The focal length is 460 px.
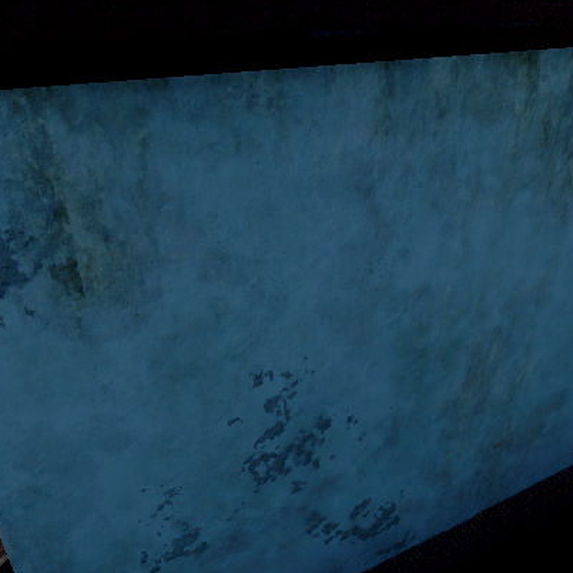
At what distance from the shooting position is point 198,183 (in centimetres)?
154

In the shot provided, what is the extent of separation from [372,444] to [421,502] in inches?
33.9

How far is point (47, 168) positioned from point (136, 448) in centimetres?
121

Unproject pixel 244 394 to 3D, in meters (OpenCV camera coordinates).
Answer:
(-0.20, 0.48, 2.07)

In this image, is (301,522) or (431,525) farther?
(431,525)

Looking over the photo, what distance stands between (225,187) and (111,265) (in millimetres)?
486

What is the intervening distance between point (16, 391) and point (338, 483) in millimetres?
1853

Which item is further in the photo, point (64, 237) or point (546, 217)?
point (546, 217)

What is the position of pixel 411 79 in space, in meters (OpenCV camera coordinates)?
(0.47, -0.80, 1.78)

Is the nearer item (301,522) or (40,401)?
(40,401)

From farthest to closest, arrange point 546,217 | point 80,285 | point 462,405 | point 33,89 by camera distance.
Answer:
point 462,405
point 546,217
point 80,285
point 33,89

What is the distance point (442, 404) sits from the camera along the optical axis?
2863mm

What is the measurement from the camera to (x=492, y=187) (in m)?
2.27

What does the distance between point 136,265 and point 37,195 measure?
0.40m

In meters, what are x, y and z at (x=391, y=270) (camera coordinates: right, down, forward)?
(0.47, -0.08, 2.18)

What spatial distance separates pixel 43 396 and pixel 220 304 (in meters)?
0.73

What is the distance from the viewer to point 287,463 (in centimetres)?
242

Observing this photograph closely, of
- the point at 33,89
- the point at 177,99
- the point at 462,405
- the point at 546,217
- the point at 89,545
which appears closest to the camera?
the point at 33,89

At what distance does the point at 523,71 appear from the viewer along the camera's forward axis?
2052mm

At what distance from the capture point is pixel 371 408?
256 centimetres

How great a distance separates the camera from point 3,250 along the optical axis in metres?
1.31

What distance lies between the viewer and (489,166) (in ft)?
7.21

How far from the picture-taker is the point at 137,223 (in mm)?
1490
